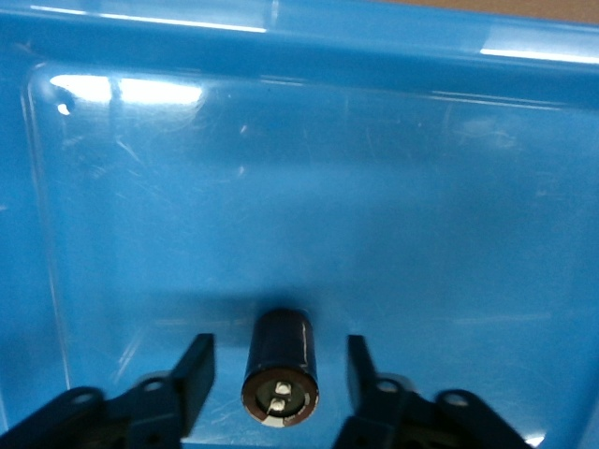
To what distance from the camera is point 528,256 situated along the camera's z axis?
0.170 metres

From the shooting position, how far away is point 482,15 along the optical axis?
0.124 m

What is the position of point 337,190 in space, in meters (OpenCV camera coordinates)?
(0.015, -0.016, 0.155)

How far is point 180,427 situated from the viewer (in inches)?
3.47

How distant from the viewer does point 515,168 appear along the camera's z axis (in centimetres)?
15.6

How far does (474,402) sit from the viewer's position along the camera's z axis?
0.104m

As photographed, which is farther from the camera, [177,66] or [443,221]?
[443,221]

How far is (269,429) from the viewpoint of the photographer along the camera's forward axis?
0.195 metres

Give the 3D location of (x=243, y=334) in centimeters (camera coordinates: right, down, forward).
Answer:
(-2.8, 5.1, 17.5)

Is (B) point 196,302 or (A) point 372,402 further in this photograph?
(B) point 196,302

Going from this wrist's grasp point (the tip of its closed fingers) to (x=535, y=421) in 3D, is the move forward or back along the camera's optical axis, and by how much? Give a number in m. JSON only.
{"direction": "forward", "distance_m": 0.038}

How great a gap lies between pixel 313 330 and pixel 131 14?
145 mm

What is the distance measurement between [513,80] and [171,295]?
6.62 inches

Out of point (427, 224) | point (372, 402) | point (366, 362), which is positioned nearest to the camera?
point (372, 402)

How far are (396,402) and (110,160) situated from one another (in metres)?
0.137

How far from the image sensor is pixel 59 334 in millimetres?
166

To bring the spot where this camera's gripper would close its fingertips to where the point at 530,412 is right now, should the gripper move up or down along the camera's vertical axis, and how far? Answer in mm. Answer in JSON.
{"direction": "down", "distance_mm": 40}

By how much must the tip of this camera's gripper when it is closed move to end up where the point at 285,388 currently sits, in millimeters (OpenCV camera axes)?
(4, -1, -27)

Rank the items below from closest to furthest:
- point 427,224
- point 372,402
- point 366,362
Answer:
1. point 372,402
2. point 366,362
3. point 427,224

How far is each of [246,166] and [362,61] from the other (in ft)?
0.196

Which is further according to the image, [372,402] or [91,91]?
[91,91]

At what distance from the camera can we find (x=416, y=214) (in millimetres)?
160

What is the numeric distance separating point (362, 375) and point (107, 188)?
4.89 inches

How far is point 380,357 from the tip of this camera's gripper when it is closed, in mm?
53

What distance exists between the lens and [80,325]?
16.7 cm

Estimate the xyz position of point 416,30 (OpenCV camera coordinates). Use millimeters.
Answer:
(39, -67, 122)

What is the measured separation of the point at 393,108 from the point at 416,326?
10.4cm
